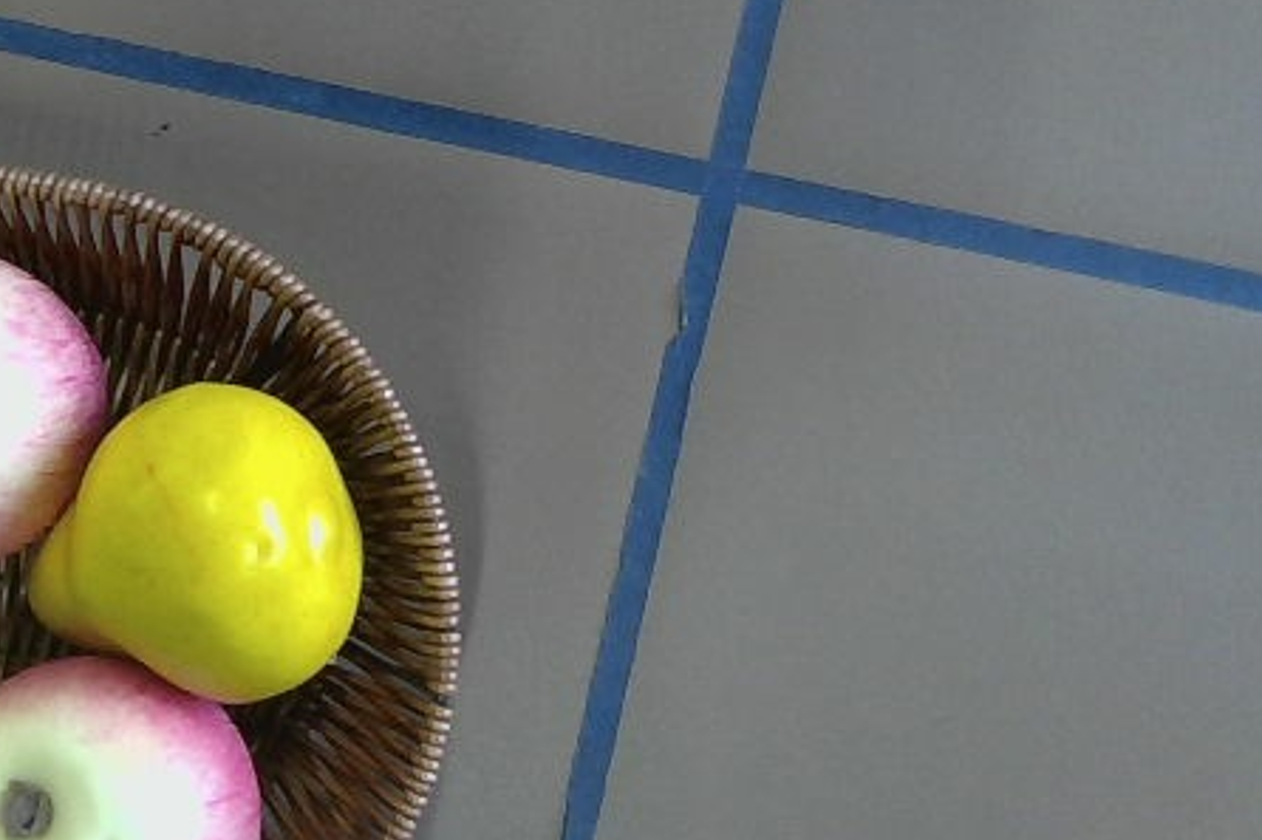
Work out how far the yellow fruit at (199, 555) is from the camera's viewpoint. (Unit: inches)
11

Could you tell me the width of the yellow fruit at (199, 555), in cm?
7

